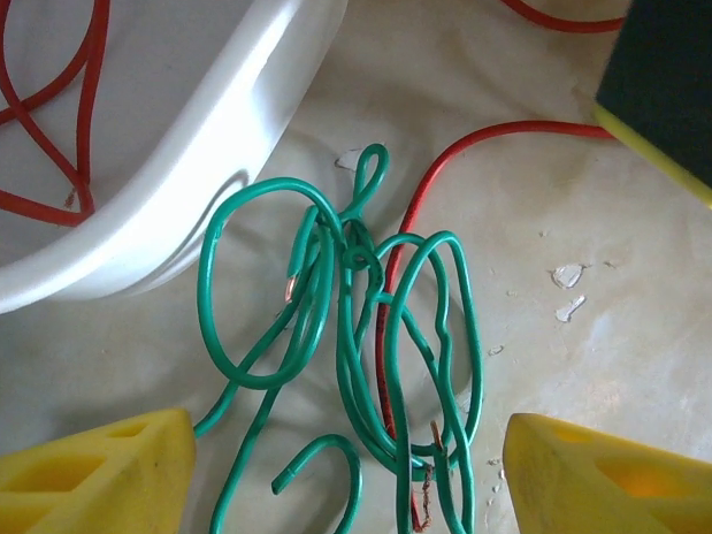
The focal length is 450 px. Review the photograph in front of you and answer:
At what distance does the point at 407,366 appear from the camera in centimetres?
12.8

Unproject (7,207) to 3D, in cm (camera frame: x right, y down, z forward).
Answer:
(-10.0, -1.7, 12.6)

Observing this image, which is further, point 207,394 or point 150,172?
point 207,394

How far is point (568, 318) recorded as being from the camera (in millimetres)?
132

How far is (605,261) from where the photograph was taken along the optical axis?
0.135 metres

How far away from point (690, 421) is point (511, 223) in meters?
0.074

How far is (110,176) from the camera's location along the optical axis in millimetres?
133

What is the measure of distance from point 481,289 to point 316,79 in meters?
0.083

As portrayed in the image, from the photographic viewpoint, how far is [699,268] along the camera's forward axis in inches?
5.34

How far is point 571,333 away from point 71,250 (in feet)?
0.409

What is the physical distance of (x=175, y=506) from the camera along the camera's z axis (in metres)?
0.086

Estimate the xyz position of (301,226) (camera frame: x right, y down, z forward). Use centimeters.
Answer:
(-1.6, -1.2, 13.1)

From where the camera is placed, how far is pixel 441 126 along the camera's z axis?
14.2cm

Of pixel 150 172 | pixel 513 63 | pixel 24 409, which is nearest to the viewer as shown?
pixel 150 172

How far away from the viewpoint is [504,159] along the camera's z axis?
14.1cm

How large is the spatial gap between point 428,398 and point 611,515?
0.068m

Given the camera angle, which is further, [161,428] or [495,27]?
[495,27]

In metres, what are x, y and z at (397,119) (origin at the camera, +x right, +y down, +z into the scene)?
(0.013, -0.046, 0.142)

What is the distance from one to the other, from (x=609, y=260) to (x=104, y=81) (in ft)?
0.539

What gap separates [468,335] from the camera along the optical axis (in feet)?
0.425

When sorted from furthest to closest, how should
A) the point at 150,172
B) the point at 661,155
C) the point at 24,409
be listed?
the point at 24,409 > the point at 661,155 > the point at 150,172

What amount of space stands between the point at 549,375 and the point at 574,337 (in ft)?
0.044

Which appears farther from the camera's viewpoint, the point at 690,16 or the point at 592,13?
the point at 592,13
